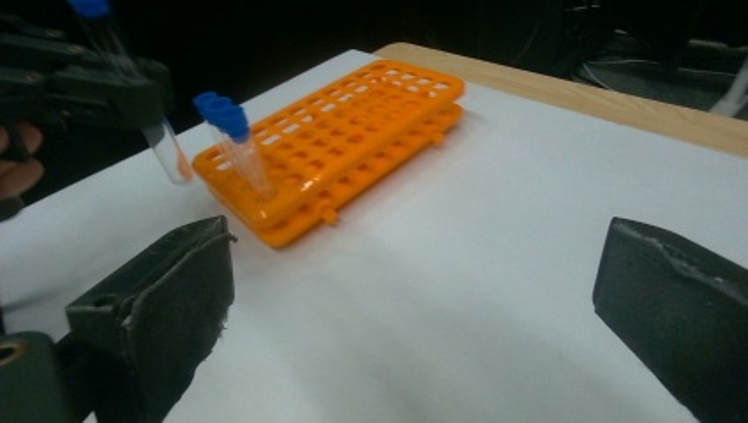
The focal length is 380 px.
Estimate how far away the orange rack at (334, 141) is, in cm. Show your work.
Real span ≈ 24.2 cm
Opposite edges: (227, 208), (462, 83)
Apparent span = √((462 − 227)² + (208 − 83)²) = 266 px
Depth = focal length × real span ÷ apparent span = 380 × 24.2 ÷ 266 = 34.6 cm
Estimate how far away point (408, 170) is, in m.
0.359
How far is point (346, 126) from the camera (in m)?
0.340
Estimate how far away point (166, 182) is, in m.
0.405
